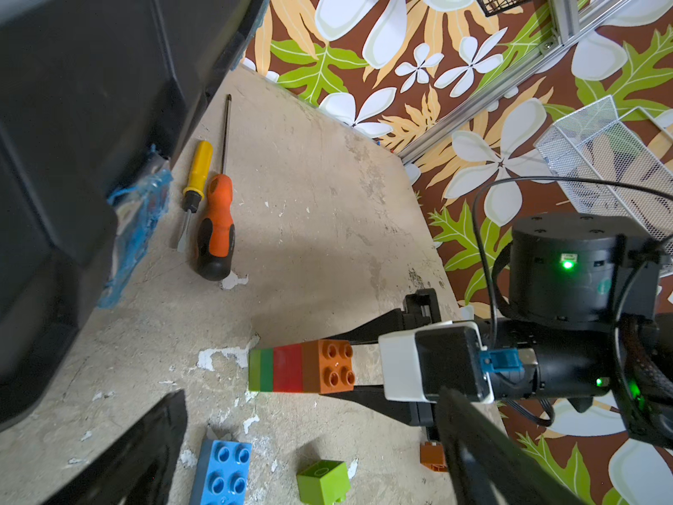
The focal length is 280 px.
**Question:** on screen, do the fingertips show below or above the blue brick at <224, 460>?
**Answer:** Above.

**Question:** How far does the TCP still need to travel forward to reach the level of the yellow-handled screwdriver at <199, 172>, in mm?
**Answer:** 222 millimeters.

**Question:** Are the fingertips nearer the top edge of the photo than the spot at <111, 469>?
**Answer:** Yes.

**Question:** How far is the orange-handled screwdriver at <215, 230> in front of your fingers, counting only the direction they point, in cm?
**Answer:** 16.9 centimeters.

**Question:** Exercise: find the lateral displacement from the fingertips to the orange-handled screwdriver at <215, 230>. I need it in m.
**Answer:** Left: 0.088 meters.

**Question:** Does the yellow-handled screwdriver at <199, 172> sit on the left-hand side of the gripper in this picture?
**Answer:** Yes.

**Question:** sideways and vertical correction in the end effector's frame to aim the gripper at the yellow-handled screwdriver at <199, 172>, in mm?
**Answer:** Left: 116 millimeters, up: 23 millimeters.

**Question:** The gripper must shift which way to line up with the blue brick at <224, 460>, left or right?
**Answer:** Left.

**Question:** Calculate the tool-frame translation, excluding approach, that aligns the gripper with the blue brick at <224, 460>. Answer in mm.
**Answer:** Left: 63 millimeters, down: 123 millimeters.

